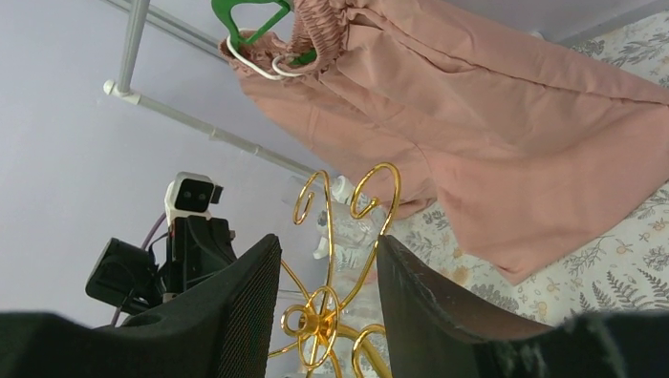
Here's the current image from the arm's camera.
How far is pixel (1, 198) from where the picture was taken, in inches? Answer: 29.0 inches
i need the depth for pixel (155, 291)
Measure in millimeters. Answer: 486 millimeters
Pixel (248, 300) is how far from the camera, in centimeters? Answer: 9.4 centimeters
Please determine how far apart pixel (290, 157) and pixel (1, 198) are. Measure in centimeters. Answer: 56.8 centimeters
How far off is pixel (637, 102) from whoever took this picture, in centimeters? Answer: 39.3 centimeters
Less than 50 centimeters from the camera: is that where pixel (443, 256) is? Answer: no
